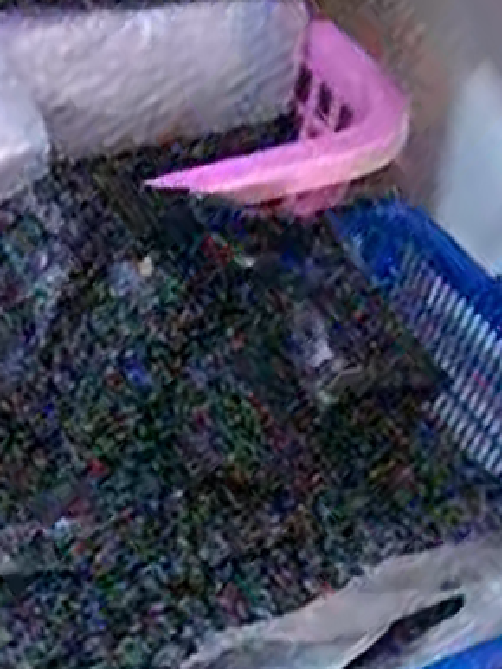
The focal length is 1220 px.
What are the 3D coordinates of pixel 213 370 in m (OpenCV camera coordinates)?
(-0.016, 0.015, 0.519)

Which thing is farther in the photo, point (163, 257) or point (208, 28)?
point (208, 28)

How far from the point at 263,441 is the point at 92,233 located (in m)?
0.126

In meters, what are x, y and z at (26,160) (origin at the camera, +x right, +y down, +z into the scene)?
(-0.100, -0.077, 0.545)

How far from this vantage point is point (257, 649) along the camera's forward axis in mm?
445

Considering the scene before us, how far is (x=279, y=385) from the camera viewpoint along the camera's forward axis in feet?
1.720

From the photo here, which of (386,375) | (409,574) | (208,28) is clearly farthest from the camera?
(208,28)

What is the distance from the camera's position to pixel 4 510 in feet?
1.521

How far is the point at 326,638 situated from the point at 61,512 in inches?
4.45

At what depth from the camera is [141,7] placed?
2.112 ft

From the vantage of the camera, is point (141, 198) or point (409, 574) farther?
point (141, 198)

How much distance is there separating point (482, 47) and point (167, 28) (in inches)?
7.21

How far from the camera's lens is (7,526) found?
1.501 ft

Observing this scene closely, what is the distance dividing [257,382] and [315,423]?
3.1 cm

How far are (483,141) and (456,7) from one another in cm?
7.6

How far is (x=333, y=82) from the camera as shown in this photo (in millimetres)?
710

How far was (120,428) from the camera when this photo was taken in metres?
0.492

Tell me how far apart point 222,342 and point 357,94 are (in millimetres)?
242

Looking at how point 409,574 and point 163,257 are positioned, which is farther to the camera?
point 163,257

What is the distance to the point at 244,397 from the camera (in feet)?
1.686

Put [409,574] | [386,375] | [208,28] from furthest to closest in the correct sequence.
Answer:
1. [208,28]
2. [386,375]
3. [409,574]

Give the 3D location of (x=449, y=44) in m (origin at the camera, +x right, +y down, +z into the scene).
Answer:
(0.110, -0.161, 0.713)
